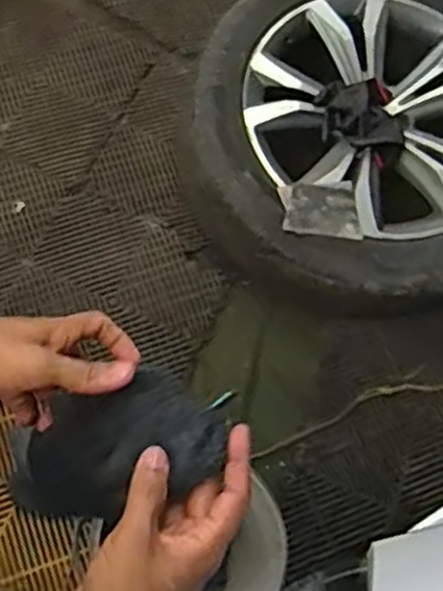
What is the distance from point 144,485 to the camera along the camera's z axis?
0.494 metres

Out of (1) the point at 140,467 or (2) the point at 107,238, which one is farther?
(2) the point at 107,238

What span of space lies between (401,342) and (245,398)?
34.0cm

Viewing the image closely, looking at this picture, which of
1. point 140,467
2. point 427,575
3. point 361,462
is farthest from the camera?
point 361,462

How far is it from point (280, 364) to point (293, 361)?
0.085 feet

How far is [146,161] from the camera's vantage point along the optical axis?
161.9 cm

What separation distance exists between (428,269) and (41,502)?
2.742ft

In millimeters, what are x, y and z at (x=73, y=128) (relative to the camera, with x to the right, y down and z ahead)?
(-333, -376, 1620)

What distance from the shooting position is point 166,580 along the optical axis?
462mm

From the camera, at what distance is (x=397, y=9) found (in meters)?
1.539

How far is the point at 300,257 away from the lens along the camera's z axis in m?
1.348

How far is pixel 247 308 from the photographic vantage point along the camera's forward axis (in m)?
1.544

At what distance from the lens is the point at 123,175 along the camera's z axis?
5.244 ft

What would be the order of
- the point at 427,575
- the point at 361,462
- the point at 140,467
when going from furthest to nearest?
the point at 361,462 > the point at 427,575 > the point at 140,467

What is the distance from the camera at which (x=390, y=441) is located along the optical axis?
155.3 centimetres

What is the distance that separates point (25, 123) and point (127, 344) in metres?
1.167

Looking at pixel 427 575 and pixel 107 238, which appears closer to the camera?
pixel 427 575

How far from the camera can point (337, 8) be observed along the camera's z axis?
1.535 metres

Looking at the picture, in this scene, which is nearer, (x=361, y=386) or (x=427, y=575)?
(x=427, y=575)

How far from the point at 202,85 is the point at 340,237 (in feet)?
1.298

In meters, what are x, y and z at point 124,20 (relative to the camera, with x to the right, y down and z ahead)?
(-0.230, -0.655, 1.706)

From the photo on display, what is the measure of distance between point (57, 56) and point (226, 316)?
0.716 meters

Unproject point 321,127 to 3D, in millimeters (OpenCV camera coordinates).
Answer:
(190, -329, 1459)
